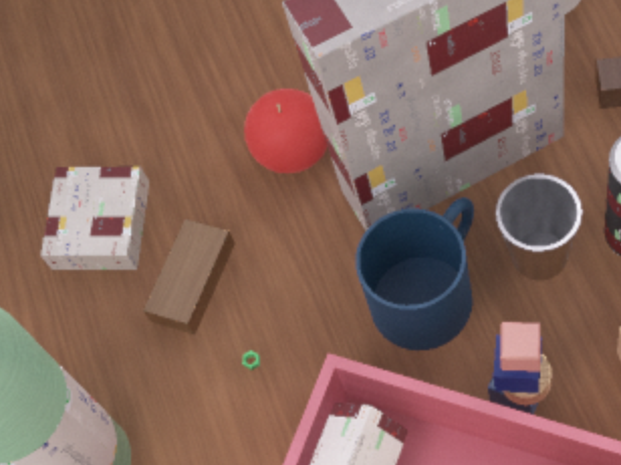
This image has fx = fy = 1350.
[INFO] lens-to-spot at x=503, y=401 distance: 1051 mm
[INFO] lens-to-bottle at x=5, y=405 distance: 882 mm
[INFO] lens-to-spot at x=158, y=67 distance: 1257 mm
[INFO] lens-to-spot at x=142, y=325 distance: 1149 mm
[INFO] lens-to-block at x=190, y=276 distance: 1132 mm
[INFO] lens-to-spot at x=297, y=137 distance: 1134 mm
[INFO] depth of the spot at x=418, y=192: 1118 mm
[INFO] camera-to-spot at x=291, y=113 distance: 1136 mm
